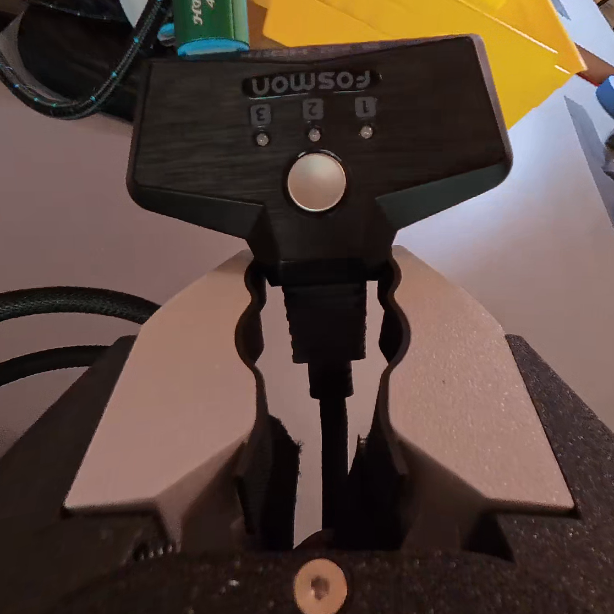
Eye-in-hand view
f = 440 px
**Question:** Can you see whether point [460, 467] or the switch at pixel [317, 134] is farther from the camera?
**Answer:** Looks like the switch at pixel [317, 134].

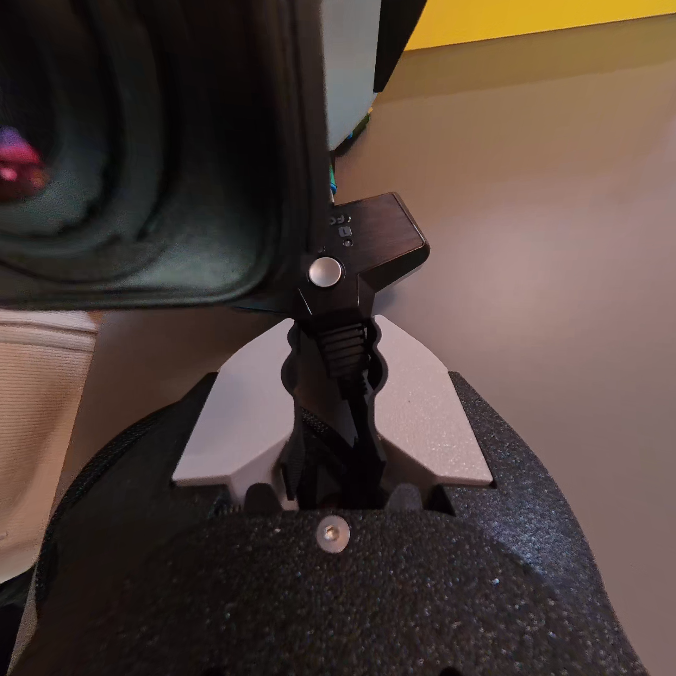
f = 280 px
**Question:** Can you see whether the tabletop at pixel [548, 237] or point [378, 440] is farther from the camera?
**Answer:** Looks like the tabletop at pixel [548, 237].

